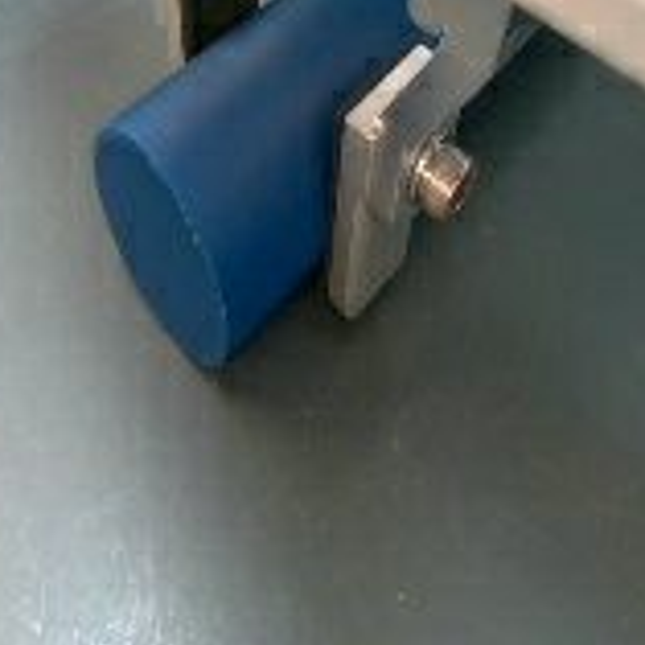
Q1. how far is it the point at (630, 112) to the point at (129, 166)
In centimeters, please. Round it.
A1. ~14 cm

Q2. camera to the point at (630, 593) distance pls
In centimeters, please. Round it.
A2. Roughly 12 cm.

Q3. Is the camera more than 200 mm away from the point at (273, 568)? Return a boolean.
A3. False

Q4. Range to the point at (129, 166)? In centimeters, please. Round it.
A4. The point at (129, 166) sits about 12 cm away.

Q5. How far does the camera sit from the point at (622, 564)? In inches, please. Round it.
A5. The camera is 5 in from the point at (622, 564).

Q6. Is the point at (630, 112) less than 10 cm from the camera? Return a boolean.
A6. False

